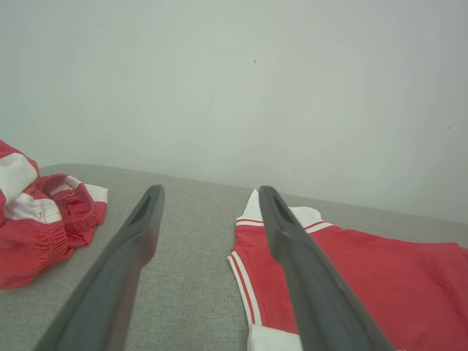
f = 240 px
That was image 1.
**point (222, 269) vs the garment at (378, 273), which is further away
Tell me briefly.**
The more distant is the garment at (378, 273).

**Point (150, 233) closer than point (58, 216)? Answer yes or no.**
Yes.

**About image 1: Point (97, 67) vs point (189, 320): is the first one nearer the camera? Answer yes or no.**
No.

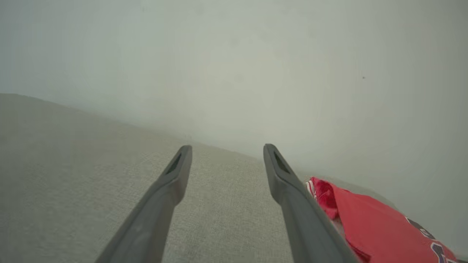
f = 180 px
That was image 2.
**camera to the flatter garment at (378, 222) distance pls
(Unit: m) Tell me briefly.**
Around 0.243 m.

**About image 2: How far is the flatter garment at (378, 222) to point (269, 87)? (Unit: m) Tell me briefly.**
I'd say 0.354 m.

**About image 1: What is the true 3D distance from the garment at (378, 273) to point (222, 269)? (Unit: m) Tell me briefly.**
Roughly 0.209 m in a straight line.

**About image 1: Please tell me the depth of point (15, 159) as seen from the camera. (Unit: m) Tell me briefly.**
Approximately 0.184 m.

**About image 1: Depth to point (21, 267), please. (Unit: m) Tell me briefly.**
0.169 m.

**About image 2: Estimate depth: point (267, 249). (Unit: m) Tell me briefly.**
Around 0.212 m.

